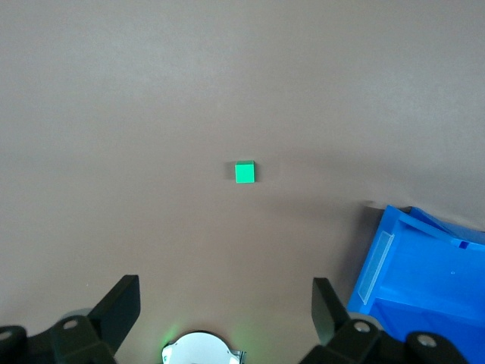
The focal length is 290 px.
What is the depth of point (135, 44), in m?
0.537
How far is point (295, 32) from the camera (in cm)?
52.1
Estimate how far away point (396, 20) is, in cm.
50.9
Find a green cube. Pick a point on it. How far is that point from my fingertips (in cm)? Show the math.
Where the fingertips would meet: at (226, 296), depth ≈ 16.4 cm
Green cube: at (245, 167), depth ≈ 56.3 cm
Forward = object depth − fingertip depth = 56.3 − 16.4 = 39.9 cm
Right of the fingertips ≈ 1.1 cm
Down from the fingertips ≈ -9.7 cm
Total distance = √(forward² + right² + down²) = √(39.9² + 1.1² + (-9.7)²) = 41.1 cm
